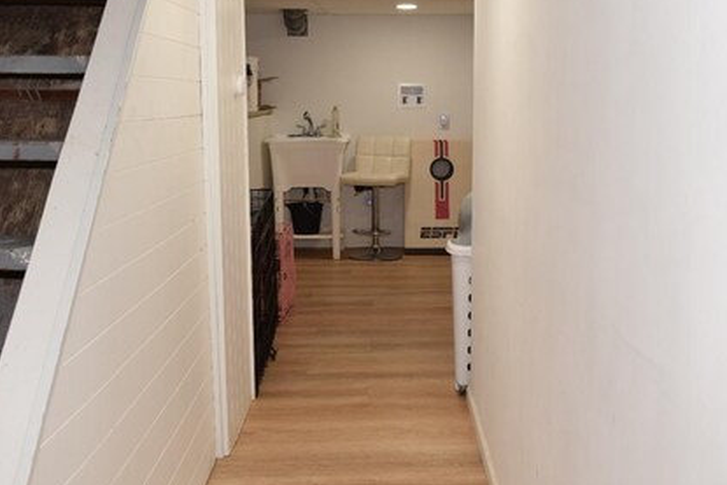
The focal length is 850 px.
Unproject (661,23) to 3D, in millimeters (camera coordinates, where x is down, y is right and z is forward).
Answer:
(-319, 434, 1213)

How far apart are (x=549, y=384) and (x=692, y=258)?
3.32 feet

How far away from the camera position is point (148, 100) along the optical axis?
2426 mm

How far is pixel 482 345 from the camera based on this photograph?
3619 mm

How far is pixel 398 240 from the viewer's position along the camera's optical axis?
26.3 feet

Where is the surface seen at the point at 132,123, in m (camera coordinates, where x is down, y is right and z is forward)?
(-0.31, -0.60, 2.25)

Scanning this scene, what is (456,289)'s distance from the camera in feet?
13.9

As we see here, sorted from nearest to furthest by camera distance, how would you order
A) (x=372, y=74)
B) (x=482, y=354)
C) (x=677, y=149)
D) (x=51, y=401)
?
(x=677, y=149), (x=51, y=401), (x=482, y=354), (x=372, y=74)

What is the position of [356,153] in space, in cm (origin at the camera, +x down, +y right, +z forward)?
(-82, -6, 782)

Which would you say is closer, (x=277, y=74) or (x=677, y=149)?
(x=677, y=149)

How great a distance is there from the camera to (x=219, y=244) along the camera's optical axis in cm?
342

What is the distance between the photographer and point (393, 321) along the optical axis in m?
5.57

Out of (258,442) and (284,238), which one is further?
(284,238)

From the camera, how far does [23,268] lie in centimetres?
195

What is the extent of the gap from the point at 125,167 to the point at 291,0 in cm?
463

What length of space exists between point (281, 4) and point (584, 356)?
5.61 meters

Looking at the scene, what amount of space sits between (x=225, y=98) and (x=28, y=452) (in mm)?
2139

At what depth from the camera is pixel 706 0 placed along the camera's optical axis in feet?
3.44

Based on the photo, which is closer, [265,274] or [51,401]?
[51,401]

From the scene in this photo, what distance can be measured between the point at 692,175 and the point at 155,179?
182cm

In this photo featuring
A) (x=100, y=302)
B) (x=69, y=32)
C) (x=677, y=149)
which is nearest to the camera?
(x=677, y=149)

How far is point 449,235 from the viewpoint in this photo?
7.71 meters

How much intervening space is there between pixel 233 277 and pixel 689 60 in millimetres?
2778
